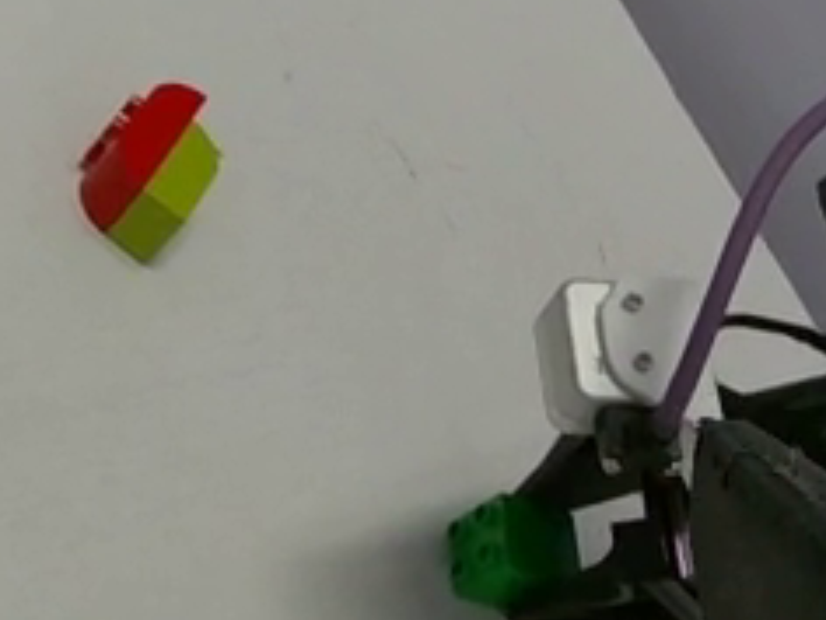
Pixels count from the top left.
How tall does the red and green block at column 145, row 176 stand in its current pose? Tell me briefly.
It's 32 millimetres tall.

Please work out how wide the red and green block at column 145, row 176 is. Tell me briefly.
41 millimetres wide.

